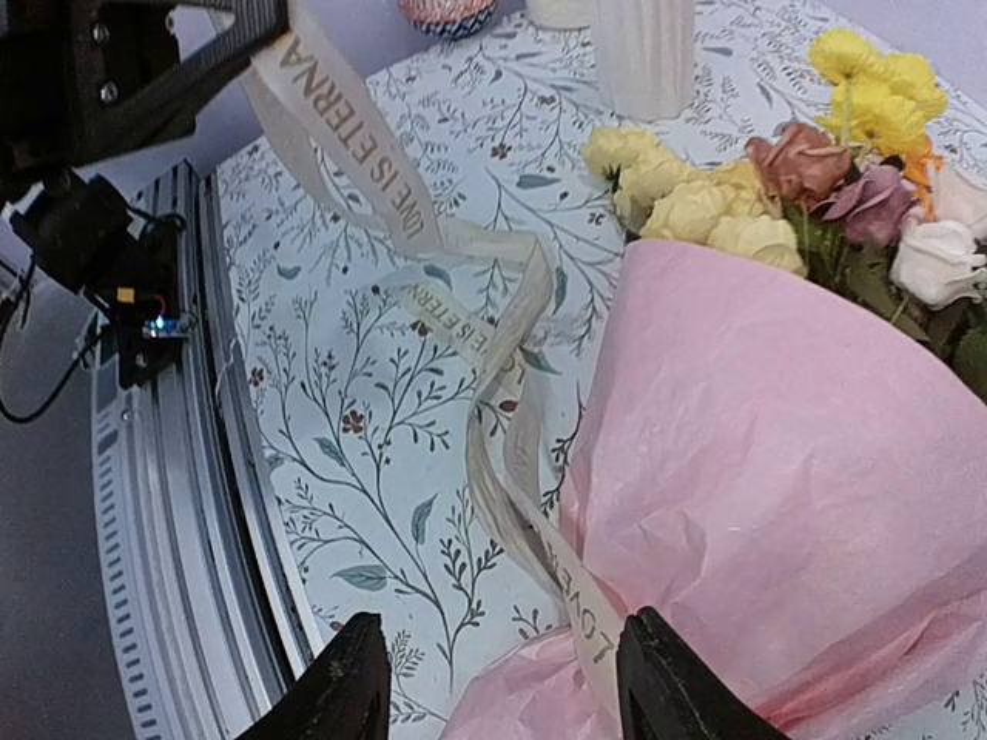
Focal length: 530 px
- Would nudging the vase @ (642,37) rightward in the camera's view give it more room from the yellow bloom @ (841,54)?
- No.
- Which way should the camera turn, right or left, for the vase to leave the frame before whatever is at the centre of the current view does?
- Left.
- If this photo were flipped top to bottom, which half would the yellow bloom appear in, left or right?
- Right.
